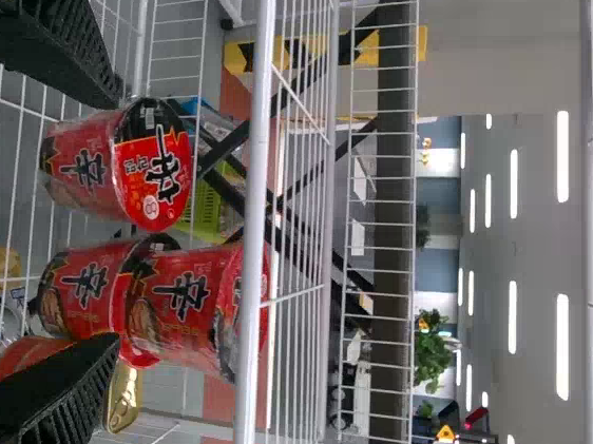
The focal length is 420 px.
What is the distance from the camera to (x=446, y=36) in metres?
1.495

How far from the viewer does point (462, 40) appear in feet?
4.855

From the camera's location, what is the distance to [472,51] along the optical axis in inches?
59.86

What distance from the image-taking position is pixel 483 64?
1620 millimetres

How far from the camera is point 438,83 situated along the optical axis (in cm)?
180.3

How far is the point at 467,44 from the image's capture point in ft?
4.860

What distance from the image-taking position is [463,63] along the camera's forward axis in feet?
5.296

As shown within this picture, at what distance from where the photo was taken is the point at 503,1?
143.5cm

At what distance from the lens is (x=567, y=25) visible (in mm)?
1377
